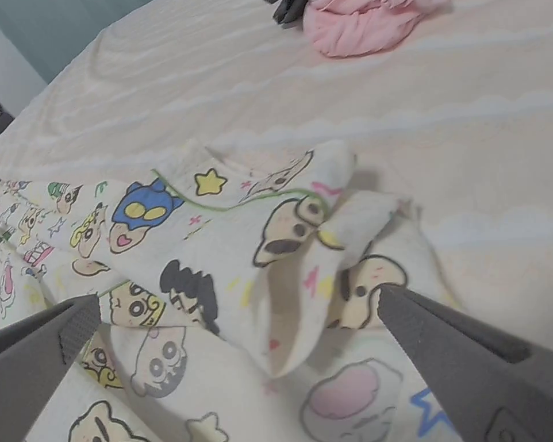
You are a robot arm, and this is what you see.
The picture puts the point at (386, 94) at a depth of 19 cm.
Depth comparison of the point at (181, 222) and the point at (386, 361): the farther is the point at (181, 222).
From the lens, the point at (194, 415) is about 13 cm away.
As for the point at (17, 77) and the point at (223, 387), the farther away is the point at (17, 77).
